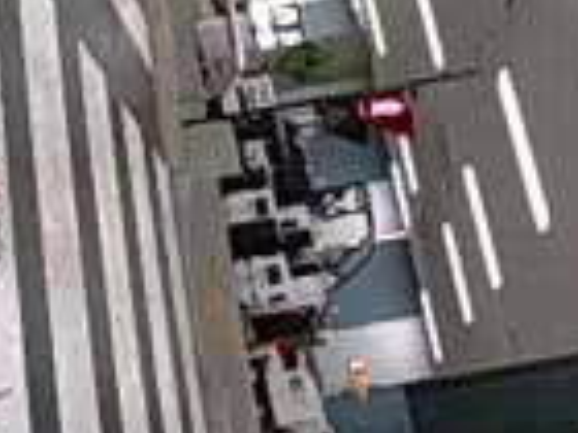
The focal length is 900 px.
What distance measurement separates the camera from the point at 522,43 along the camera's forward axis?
6.293 meters

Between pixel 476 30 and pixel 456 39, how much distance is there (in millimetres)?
420

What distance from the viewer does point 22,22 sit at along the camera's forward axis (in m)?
3.706

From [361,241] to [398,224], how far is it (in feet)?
1.376

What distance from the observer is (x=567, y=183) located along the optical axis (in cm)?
602.4

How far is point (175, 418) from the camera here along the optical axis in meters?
5.322

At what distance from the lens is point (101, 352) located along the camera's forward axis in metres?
4.009

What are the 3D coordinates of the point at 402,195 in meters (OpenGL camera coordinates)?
(1.130, 0.221, -9.634)

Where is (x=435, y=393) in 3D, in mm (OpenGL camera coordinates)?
(258, -324, -1719)

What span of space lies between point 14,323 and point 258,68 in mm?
5582

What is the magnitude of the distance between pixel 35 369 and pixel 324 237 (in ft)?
22.154

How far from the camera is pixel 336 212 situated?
963.9 cm

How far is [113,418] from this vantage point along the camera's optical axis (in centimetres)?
400.7

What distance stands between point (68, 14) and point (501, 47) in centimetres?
338.8

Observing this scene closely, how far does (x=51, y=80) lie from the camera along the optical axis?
399.8cm

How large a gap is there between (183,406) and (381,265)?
4.507 metres

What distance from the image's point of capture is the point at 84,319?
384.8 cm

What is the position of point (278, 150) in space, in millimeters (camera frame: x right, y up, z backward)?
(-138, 685, -9363)
